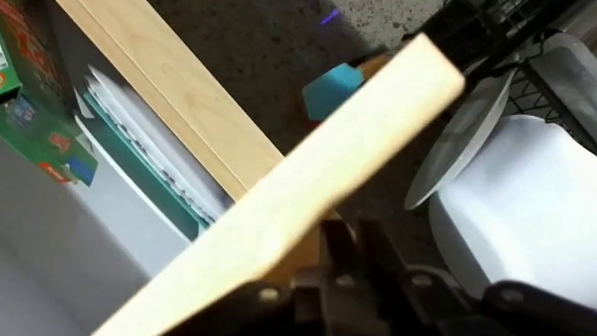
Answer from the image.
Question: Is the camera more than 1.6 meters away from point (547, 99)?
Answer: nope

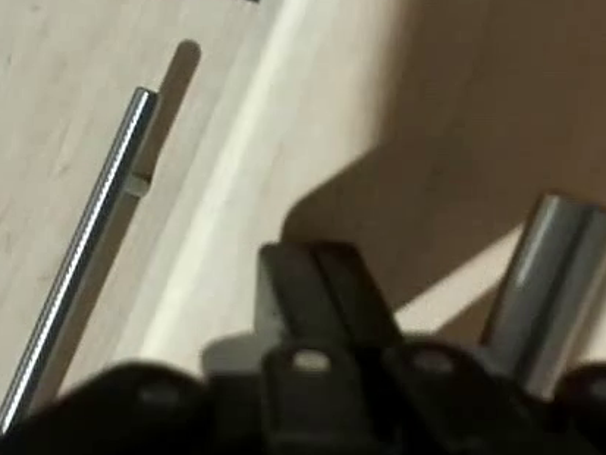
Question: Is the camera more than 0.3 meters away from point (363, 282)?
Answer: nope

